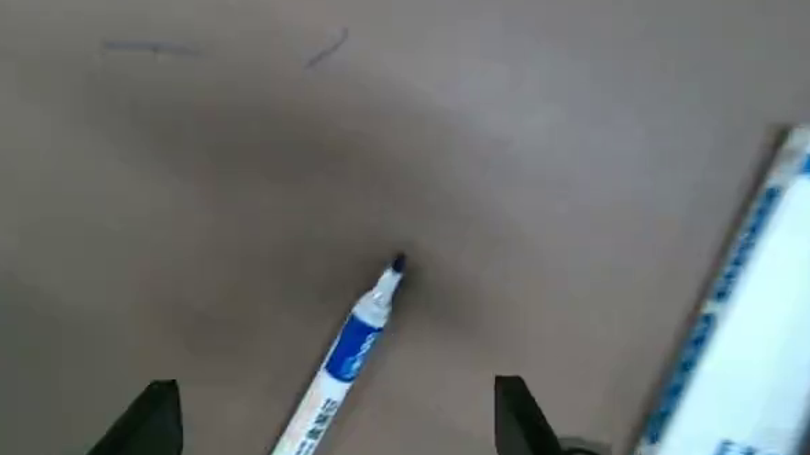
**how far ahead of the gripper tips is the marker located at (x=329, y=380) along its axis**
Approximately 64 millimeters

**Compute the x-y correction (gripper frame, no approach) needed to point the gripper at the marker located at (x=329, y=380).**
Left: 9 millimeters / down: 31 millimeters

